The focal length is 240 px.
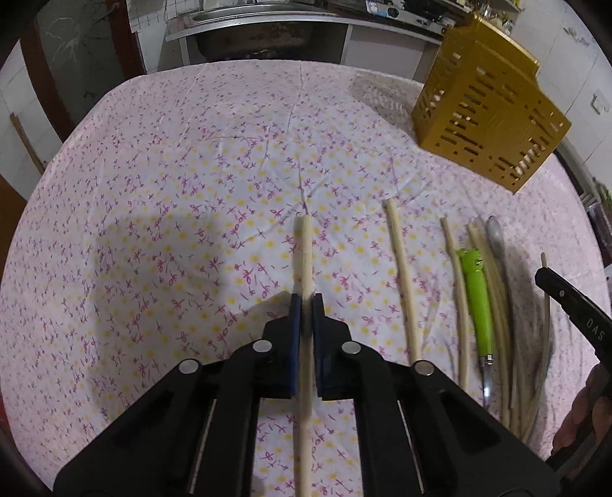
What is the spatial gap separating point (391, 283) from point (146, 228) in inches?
6.48

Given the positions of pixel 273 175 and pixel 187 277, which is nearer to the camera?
pixel 187 277

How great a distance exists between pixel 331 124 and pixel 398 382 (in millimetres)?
202

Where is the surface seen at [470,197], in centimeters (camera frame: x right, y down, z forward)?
(15.5, -4.3, 18.1)

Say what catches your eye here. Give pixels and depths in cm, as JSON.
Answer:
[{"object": "chopstick", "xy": [304, 260], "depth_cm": 13.7}, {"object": "floral tabletop", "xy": [172, 214], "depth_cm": 14.1}]

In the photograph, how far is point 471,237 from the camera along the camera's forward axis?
0.161m

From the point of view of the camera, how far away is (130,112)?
193 mm

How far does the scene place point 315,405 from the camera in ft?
0.342

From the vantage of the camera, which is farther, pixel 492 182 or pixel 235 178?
pixel 492 182

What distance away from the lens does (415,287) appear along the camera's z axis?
0.454 ft

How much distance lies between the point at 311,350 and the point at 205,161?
15.2cm

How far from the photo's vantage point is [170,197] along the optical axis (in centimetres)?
14.6

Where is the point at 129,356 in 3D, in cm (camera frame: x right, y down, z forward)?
(-10.4, 6.6, 9.8)

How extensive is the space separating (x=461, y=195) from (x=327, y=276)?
0.497ft

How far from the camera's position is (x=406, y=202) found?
166mm

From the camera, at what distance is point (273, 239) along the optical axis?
0.142 m

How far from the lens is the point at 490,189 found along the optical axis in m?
0.192

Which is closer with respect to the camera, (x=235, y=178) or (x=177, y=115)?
(x=235, y=178)
